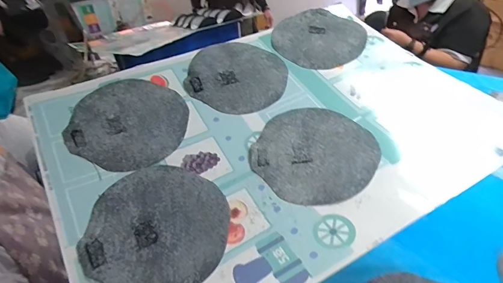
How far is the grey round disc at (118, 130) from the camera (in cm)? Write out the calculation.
Edges: (62, 130), (186, 130)
True size ≈ 16.7 cm
Size in pixels = 186 − 62 = 124 px
Focal length ≈ 350 px
Depth = focal length × true size / size in pixels = 350 × 16.7 / 124 = 47.1 cm
